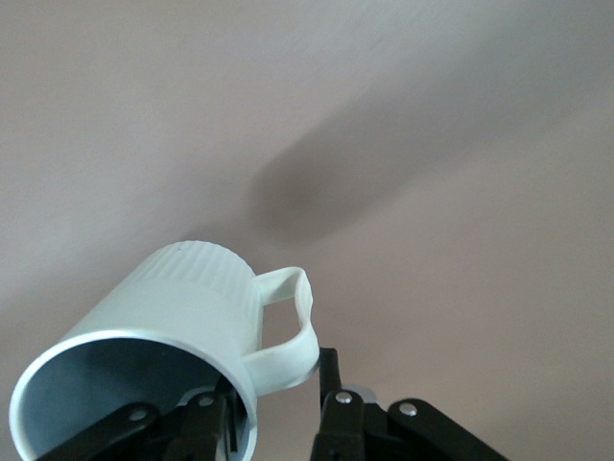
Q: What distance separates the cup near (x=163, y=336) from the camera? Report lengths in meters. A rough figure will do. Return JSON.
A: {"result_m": 0.12}
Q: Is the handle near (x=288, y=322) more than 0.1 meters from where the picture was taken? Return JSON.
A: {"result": true}
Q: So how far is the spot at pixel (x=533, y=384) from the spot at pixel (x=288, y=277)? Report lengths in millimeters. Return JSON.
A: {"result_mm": 335}
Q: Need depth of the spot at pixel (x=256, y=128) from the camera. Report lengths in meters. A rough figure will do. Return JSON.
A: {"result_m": 0.29}
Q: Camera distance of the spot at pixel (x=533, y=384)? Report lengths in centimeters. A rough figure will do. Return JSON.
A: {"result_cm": 38}
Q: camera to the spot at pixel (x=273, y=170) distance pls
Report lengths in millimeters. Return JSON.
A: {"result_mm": 303}
